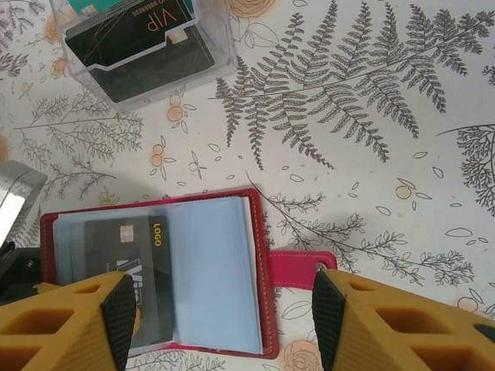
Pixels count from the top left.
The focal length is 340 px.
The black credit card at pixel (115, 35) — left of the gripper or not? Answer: Yes
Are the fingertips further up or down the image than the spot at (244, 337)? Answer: Up
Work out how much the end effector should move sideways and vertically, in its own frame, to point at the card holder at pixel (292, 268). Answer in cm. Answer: 4.2 centimetres right, 7.3 centimetres down
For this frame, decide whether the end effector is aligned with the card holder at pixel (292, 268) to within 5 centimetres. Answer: No
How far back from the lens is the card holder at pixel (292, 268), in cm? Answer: Around 20.2 centimetres
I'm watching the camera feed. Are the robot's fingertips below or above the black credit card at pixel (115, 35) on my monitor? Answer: Below
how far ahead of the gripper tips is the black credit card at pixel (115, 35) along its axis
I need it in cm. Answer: Around 16.1 centimetres
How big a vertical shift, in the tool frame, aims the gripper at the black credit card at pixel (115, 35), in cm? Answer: 5.1 centimetres up
